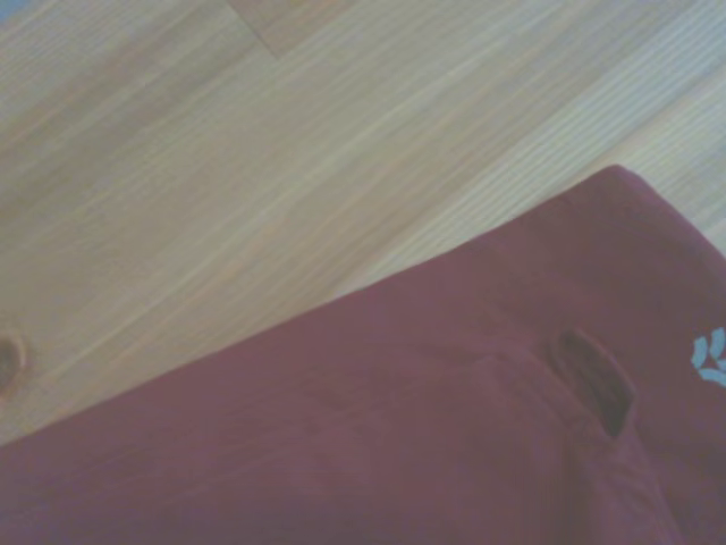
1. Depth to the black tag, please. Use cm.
no black tag in this image
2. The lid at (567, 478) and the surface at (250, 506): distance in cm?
no lid visible
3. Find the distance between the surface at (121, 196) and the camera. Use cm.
23.8 cm
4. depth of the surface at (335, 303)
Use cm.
21.5 cm
